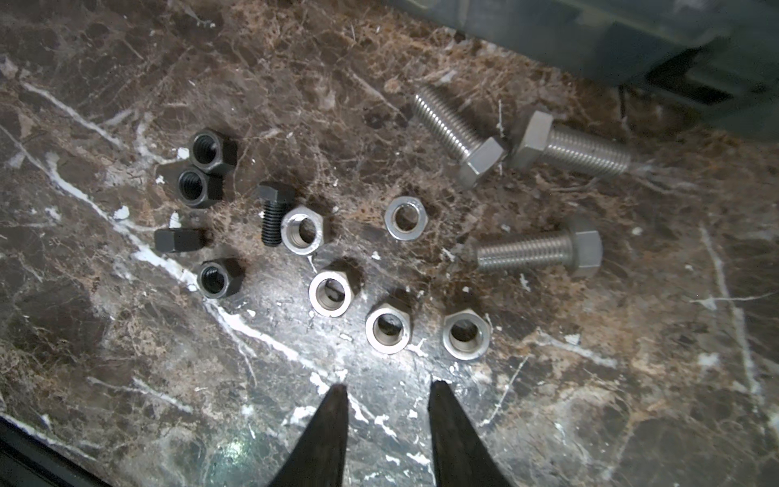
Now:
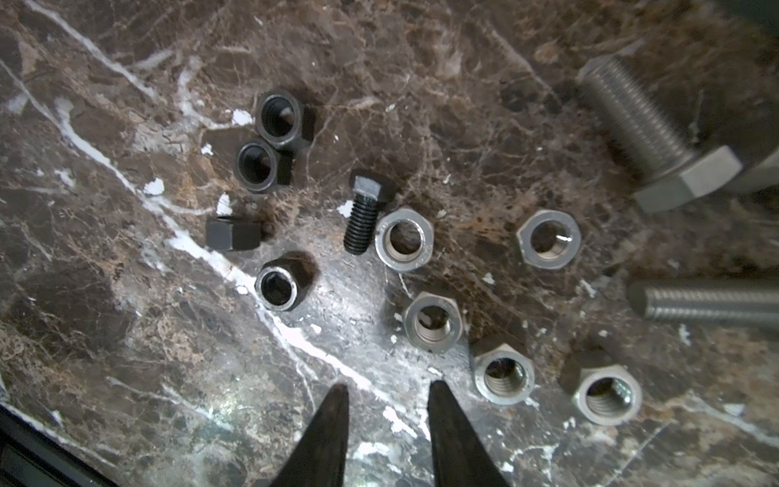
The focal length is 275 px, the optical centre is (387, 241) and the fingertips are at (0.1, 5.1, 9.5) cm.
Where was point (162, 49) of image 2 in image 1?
[124, 109]
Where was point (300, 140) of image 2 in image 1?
[224, 164]
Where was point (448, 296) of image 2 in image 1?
[341, 271]
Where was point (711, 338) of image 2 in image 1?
[544, 283]
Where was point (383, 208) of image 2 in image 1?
[289, 208]
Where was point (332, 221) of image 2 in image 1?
[256, 224]
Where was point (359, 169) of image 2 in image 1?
[270, 182]
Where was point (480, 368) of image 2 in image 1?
[370, 327]
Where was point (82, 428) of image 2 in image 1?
[67, 428]
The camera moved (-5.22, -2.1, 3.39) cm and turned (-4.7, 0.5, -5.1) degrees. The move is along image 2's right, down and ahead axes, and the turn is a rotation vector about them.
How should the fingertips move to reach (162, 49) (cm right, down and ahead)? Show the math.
In image 1: (124, 109)
Lens distortion: small
With the camera's turn undone = (124, 109) rotated by (4.7, -0.5, 5.1) degrees = (121, 54)
Parallax in x = 121 - 162 = -41 px
Pixels from centre = 121 - 387 = -266 px
Depth = (focal length * move right - pixels from centre * move ahead) / parallax = (275 * (-5.22) - (-266) * 3.39) / (-41) = (-1435.5 - (-901.74)) / (-41) = -533.76 / (-41) = 13.0 cm
Right of the camera ≈ -10.7 cm
Down from the camera ≈ -8.5 cm
From the fingertips = (right, down, depth) - fingertips = (-10.7, -8.5, 13.0) - (0.1, 5.1, 9.5) = (-10.8, -13.6, 3.5) cm
Would the fingertips close on that exact spot? no
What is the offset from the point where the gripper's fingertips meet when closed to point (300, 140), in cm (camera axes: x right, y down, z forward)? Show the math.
In image 1: (224, 164)
Lens distortion: small
With the camera's turn undone = (224, 164) rotated by (4.7, -0.5, 5.1) degrees = (225, 124)
Parallax in x = 225 - 300 = -75 px
Pixels from centre = 225 - 387 = -162 px
Depth = (focal length * move right - pixels from centre * move ahead) / parallax = (275 * (-5.22) - (-162) * 3.39) / (-75) = (-1435.5 - (-549.18)) / (-75) = -886.32 / (-75) = 11.8 cm
Right of the camera ≈ -3.8 cm
Down from the camera ≈ -4.1 cm
From the fingertips = (right, down, depth) - fingertips = (-3.8, -4.1, 11.8) - (0.1, 5.1, 9.5) = (-3.9, -9.2, 2.3) cm
Would the fingertips close on that exact spot? no
